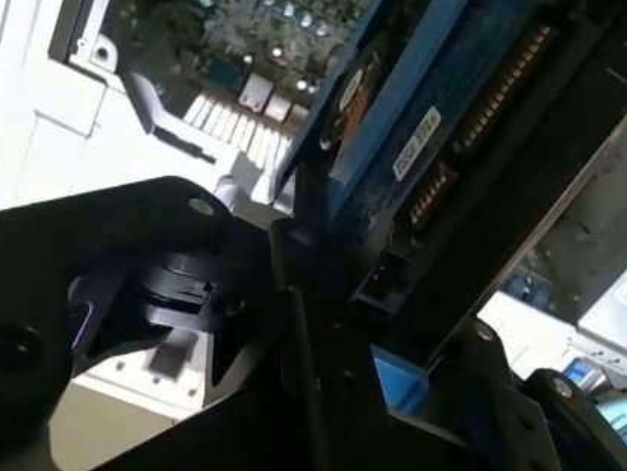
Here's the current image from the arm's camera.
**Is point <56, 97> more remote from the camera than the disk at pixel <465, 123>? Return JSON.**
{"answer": true}

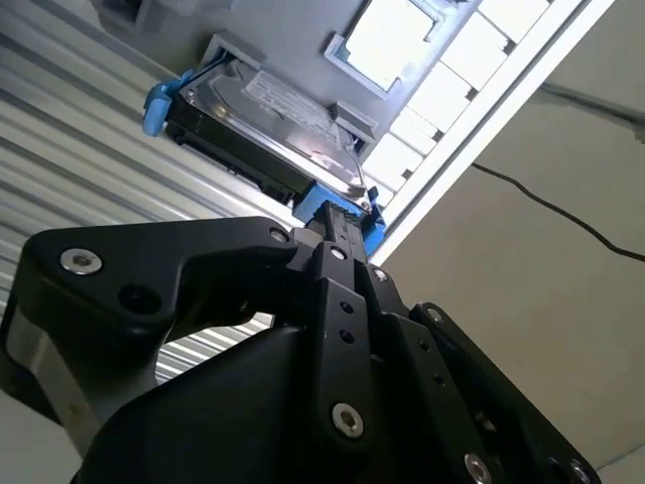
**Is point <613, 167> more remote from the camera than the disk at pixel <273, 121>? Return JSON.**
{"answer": true}

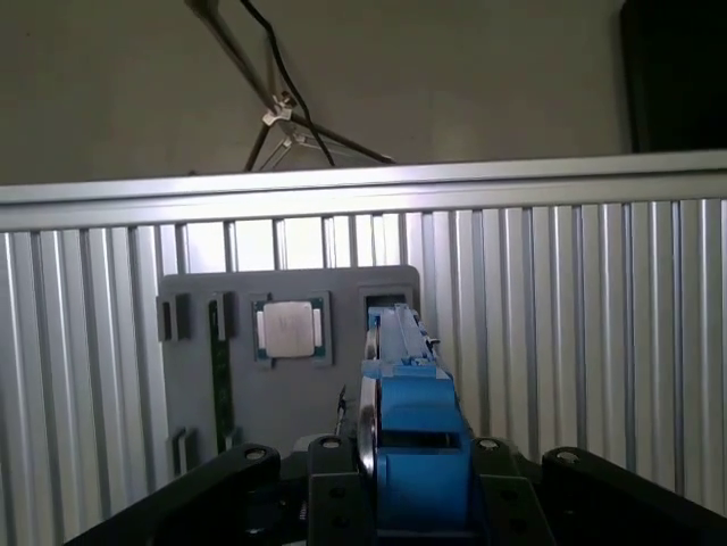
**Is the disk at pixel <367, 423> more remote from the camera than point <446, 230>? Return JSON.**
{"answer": false}

